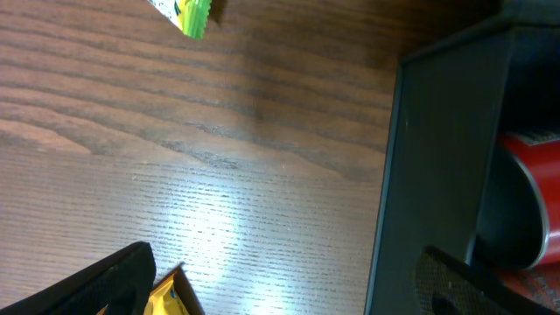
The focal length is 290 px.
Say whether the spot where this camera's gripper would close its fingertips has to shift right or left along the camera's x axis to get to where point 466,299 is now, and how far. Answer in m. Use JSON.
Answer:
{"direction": "right", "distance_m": 0.046}

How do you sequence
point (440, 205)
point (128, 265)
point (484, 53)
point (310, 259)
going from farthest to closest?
point (310, 259)
point (440, 205)
point (484, 53)
point (128, 265)

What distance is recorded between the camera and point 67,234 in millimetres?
188

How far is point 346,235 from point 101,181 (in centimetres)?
16.5

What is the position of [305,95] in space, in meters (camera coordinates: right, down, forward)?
(0.014, -0.037, 0.173)

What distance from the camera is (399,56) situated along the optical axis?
169 mm

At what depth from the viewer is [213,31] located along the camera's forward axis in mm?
165

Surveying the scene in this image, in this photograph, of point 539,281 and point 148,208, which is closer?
point 539,281

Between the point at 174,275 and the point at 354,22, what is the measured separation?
198mm

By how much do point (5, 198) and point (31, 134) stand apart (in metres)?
0.048

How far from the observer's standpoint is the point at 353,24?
16.5 cm

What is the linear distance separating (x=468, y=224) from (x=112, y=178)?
0.195 metres

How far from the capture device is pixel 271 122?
0.176 m

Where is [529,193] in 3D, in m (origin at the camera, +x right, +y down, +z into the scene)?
(0.103, 0.015, 0.117)

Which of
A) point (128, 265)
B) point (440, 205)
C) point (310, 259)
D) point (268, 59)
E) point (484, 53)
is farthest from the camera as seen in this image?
point (310, 259)

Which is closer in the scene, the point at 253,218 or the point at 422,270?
the point at 422,270

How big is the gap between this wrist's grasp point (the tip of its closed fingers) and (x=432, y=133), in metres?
0.093

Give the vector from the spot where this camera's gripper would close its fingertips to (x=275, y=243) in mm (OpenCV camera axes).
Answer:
(-4, 24, 96)

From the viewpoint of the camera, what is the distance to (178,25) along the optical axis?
142 millimetres

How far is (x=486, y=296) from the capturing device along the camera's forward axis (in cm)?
6.2

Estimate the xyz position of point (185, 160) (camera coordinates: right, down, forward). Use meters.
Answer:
(-0.061, 0.002, 0.180)

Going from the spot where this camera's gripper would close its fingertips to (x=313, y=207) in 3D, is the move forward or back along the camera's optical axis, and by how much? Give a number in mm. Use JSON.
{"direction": "forward", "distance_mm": 91}

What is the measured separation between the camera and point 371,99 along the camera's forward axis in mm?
173

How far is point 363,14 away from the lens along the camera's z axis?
164 mm

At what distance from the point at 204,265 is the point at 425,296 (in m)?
0.147

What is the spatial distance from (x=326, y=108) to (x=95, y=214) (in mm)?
165

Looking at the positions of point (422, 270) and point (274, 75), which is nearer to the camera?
point (422, 270)
